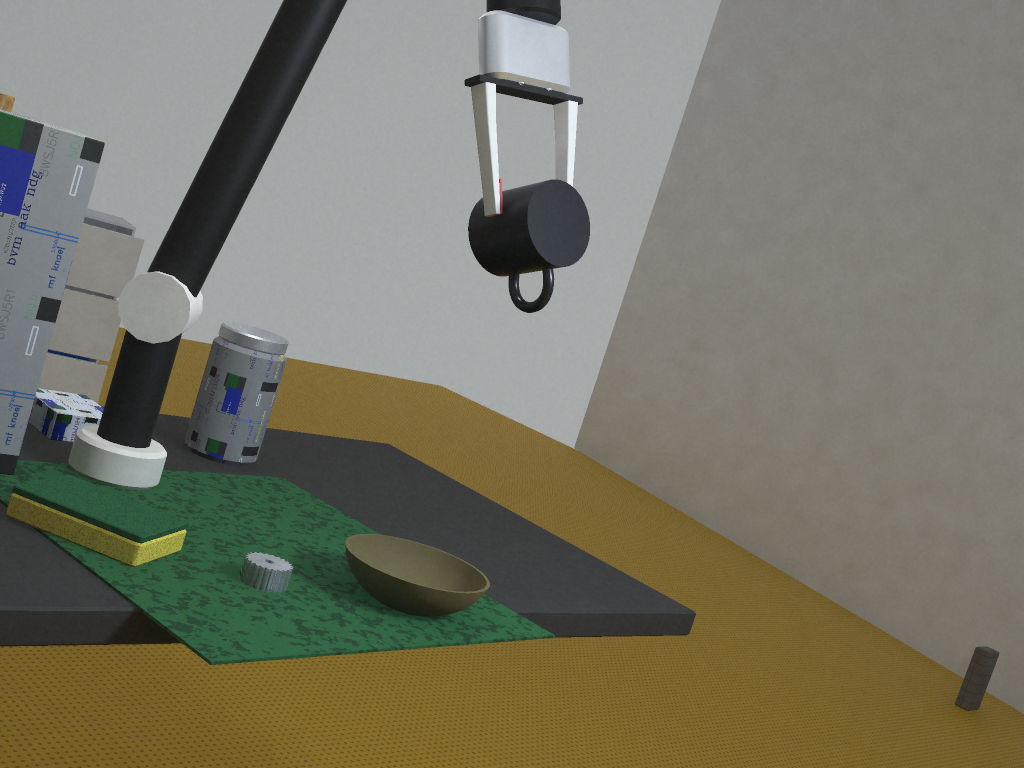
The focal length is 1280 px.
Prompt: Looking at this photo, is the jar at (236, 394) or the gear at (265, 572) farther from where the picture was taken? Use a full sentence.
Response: Measured from the camera, the farther of the jar at (236, 394) and the gear at (265, 572) is the jar.

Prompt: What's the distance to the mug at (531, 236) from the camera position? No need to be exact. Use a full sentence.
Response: Seen from the camera, the mug at (531, 236) lies at a depth of 1.10 m.

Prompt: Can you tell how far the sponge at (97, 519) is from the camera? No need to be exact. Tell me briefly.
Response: The sponge at (97, 519) is at a depth of 0.95 m.

